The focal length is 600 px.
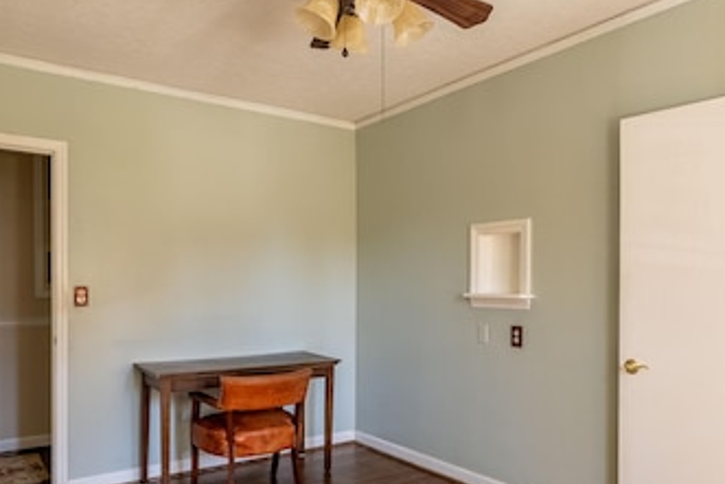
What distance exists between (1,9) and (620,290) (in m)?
3.23

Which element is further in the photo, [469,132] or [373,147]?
[373,147]

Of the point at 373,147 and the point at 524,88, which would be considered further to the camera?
the point at 373,147

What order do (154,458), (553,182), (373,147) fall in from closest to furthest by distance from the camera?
(553,182) → (154,458) → (373,147)

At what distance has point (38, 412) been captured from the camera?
15.4ft

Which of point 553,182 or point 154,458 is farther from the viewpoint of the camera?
point 154,458

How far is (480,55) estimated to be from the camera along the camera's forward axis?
11.5 feet

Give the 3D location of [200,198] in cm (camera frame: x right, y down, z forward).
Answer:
(-111, -28, 417)

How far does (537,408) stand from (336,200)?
2.30 metres

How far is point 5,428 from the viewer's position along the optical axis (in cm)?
458

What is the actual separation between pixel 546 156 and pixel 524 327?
96cm

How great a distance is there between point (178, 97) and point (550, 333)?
2.82m

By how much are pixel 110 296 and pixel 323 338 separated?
62.6 inches

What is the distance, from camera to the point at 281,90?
4.10m

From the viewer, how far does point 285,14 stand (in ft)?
9.81

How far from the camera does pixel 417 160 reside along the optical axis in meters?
4.27

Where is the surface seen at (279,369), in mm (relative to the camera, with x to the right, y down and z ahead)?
(-538, 838, 3826)

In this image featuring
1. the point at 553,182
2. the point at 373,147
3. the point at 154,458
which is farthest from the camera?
the point at 373,147

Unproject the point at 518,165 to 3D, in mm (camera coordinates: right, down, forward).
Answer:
(902, -427, 3506)

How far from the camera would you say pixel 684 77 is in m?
2.73

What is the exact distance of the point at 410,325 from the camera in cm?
426

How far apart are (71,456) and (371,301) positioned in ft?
7.56

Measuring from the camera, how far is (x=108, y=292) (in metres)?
3.78
